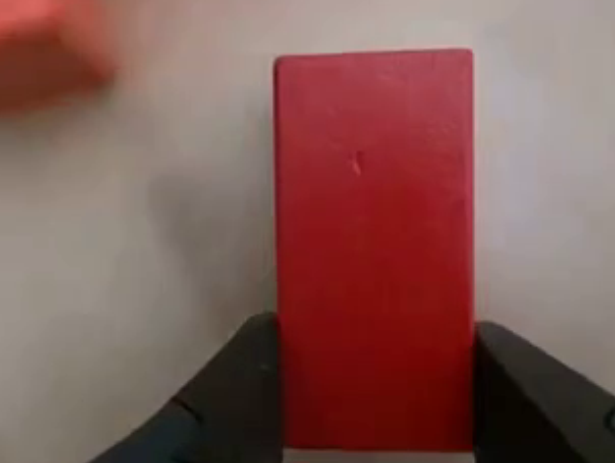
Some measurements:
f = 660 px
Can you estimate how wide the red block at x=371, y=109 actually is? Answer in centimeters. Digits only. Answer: 2.9
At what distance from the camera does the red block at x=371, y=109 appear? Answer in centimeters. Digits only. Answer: 9.8
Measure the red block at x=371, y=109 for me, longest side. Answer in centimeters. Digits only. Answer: 5.9
